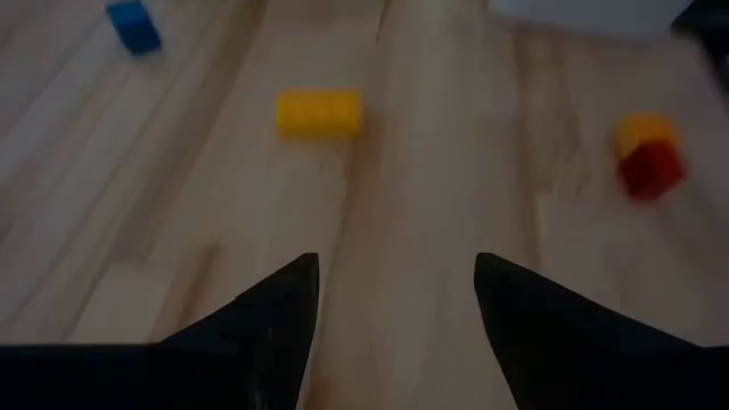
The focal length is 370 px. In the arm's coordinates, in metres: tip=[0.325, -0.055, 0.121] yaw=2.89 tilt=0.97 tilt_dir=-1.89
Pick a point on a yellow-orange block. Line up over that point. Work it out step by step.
Yellow-orange block: pixel (317, 113)
Where the gripper would land: (365, 364)
Error right in the picture ≈ -0.040 m
Error up in the picture ≈ 0.169 m
Picture right, in the arm's axes = (cos(yaw), sin(yaw)) = (cos(2.89), sin(2.89)) = (-0.969, 0.249)
Picture up, in the arm's axes = (-sin(yaw), cos(yaw)) = (-0.249, -0.969)
Move = error right × picture right + error up × picture up = -0.040 × (-0.969, 0.249) + 0.169 × (-0.249, -0.969) = (-0.003, -0.174) m
Target = tip + move = (0.325, -0.055) + (-0.003, -0.174) = (0.322, -0.229) m
Distance to move = √((-0.003)² + (-0.174)²) = 0.174 m
Lined up already (within 0.02 m)? 0.174 ≥ 0.02, so no
